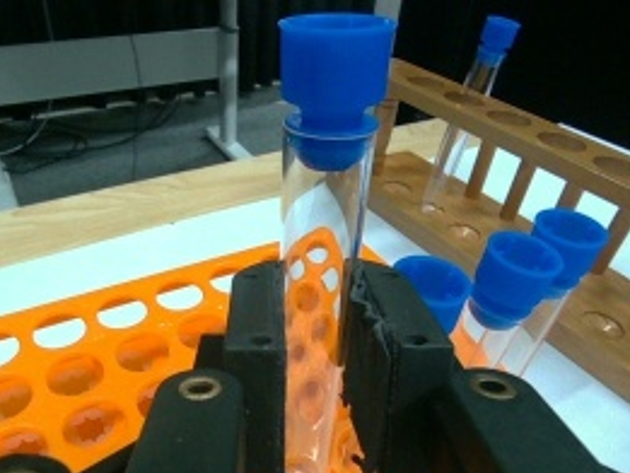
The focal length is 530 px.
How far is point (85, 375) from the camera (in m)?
0.175
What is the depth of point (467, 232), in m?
0.313
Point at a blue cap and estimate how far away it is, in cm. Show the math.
Location: (568, 230)
Edge pixels: (563, 208), (581, 276)
Size in the image = sqrt((581 - 563)^2 + (276 - 208)^2) = 70 px
True size ≈ 1.8 cm
Depth = focal length * true size / size in the image = 530 * 1.8 / 70 = 13.6 cm
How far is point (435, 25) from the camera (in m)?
1.266
